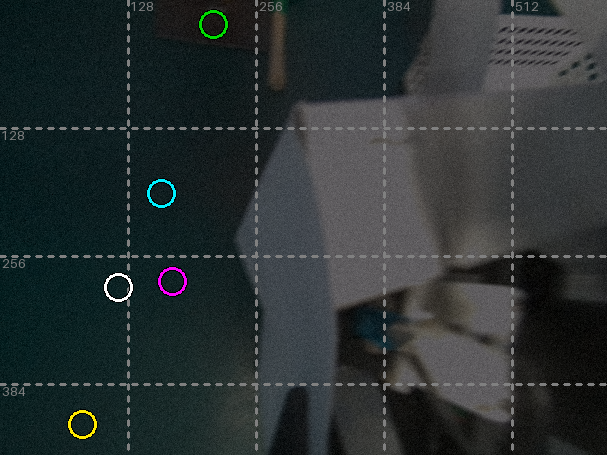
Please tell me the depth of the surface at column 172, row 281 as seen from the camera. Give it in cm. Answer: 28.9 cm
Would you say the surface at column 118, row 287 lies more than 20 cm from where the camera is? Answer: yes
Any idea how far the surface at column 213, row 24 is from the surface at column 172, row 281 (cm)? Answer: 29.7 cm
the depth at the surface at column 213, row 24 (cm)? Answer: 33.3 cm
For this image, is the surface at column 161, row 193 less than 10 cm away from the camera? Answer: no
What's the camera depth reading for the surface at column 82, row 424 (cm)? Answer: 25.9 cm
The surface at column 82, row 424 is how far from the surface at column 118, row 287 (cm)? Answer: 13.2 cm
